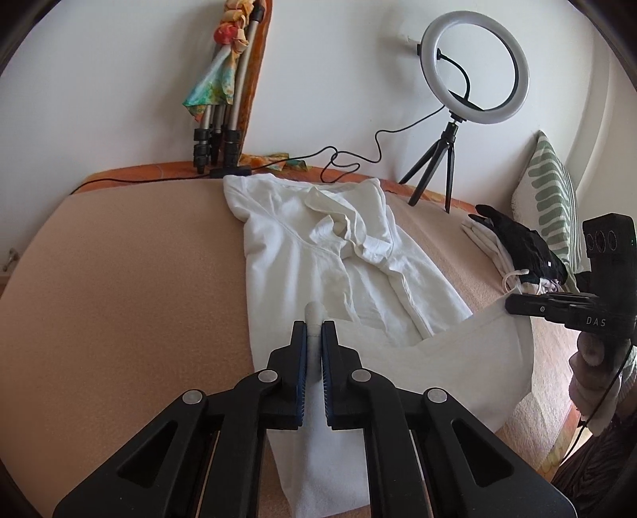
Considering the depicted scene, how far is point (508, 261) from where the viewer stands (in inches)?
13.24

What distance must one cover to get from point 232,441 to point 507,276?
1.395 ft

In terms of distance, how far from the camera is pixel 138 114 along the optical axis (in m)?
0.293

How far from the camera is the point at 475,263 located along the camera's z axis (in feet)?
1.160

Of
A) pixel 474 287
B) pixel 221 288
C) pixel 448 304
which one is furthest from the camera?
pixel 474 287

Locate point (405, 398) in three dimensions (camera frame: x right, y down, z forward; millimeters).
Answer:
(32, 47, 73)

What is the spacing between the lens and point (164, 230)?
0.238m

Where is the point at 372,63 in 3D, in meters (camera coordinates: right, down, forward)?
(0.112, -0.389, 0.345)

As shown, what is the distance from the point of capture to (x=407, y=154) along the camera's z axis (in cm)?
51.5

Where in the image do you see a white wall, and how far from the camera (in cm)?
(339, 72), 35.1 cm

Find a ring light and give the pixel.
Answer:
[475,66]

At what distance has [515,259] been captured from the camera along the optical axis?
323mm

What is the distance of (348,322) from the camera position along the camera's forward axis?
0.194m

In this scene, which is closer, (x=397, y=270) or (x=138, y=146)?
(x=397, y=270)

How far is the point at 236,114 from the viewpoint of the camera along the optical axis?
1.051 ft

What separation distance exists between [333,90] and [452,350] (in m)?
0.456

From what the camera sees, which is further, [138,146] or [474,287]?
[138,146]

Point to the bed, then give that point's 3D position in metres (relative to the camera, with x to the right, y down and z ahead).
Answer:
(120, 279), at (-0.182, 0.014, 0.176)

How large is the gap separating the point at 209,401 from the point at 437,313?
234mm

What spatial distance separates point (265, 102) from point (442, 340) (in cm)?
44.5
